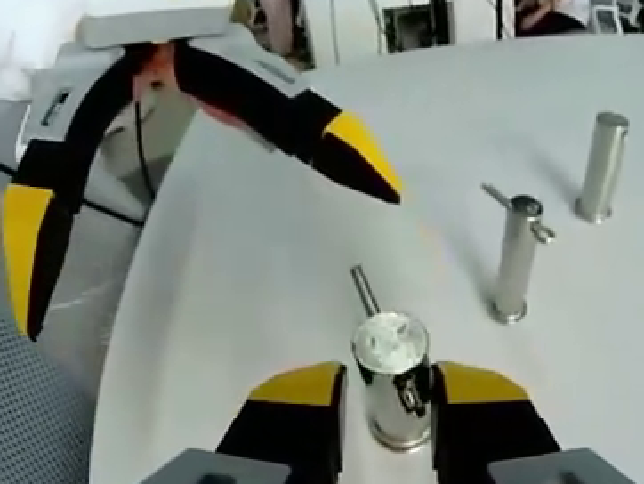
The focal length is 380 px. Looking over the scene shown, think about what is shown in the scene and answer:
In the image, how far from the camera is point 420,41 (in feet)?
7.382

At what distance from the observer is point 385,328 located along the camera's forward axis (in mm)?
99

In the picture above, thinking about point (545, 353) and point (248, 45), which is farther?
point (248, 45)

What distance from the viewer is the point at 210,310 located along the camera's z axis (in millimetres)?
200

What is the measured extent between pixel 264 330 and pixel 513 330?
11.7 centimetres

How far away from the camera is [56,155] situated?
0.109 meters

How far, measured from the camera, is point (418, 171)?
25.7cm

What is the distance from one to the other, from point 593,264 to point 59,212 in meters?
0.238

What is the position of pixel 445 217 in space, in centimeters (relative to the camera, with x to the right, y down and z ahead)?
(7.3, -1.4, 21.5)

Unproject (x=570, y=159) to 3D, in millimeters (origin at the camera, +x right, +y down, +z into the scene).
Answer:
(181, -57, 230)

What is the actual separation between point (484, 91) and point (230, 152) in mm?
265

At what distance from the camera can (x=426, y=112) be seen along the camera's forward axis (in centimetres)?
32.6

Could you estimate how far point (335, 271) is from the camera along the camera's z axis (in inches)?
8.00

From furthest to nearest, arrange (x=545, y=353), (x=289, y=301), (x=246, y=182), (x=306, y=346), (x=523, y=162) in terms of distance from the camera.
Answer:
(x=246, y=182)
(x=523, y=162)
(x=289, y=301)
(x=306, y=346)
(x=545, y=353)

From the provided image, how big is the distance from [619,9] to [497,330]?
3.533m

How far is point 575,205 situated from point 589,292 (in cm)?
7.1

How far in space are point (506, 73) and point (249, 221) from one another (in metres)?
0.343

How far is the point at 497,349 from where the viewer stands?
0.146m

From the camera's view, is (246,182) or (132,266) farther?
(246,182)

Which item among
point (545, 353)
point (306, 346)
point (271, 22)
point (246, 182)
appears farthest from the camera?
point (271, 22)

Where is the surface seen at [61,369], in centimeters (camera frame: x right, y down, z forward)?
(-16.6, 8.4, 18.9)

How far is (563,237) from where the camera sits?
180mm

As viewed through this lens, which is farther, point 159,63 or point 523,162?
point 523,162
